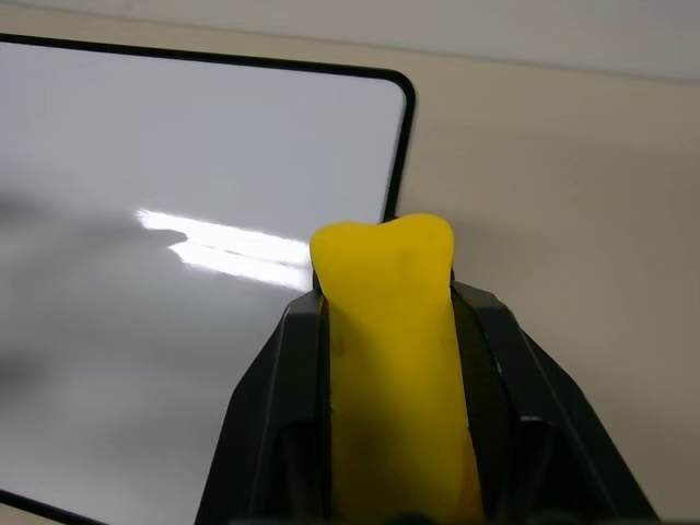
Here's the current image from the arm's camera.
### Please tell me the depth of the eraser at x=394, y=362 as seen from the camera.
Options: 8.8 cm | 4.3 cm
8.8 cm

### Please tell me the depth of the surface at x=366, y=251 as seen from the camera.
Options: 9.9 cm | 4.9 cm
9.9 cm

### Please tell me the depth of the surface at x=391, y=244 as seen from the camera.
Options: 4.5 cm | 9.9 cm
9.9 cm

